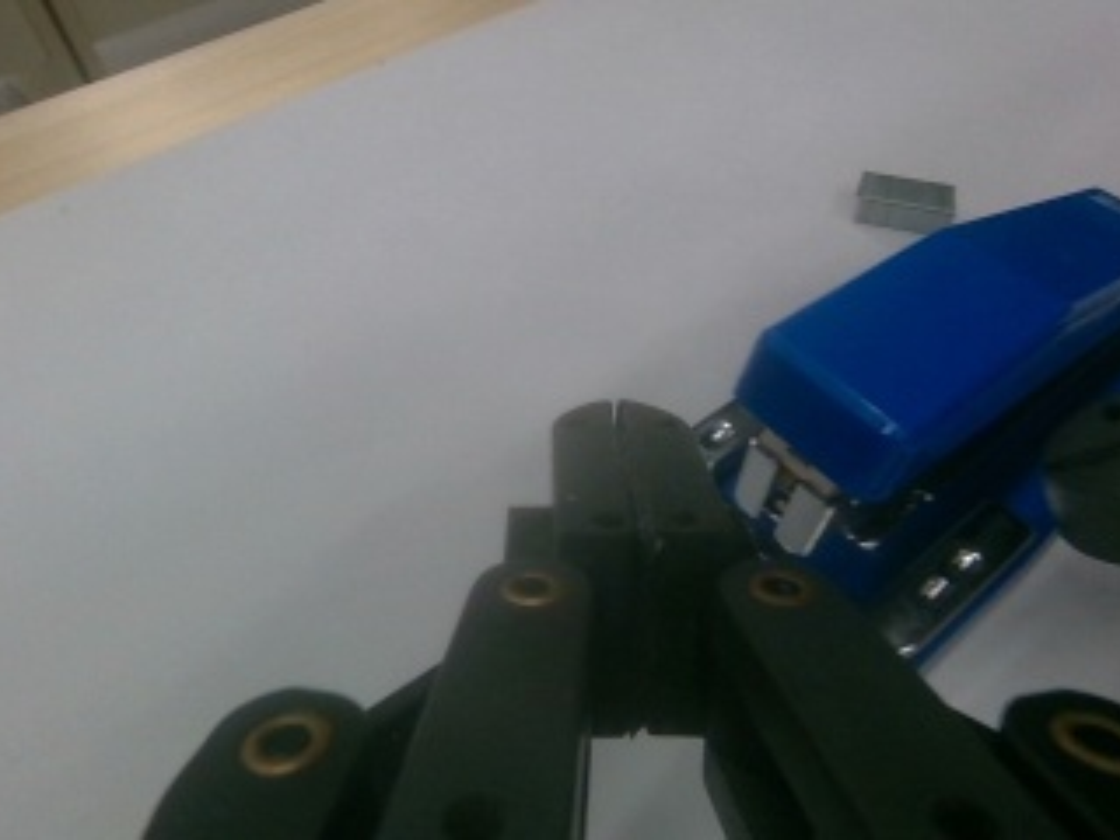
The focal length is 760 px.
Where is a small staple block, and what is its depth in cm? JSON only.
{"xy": [901, 201], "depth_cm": 19.8}
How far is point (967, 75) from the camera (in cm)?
24.8
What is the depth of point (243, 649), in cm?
13.6
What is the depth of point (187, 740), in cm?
12.7
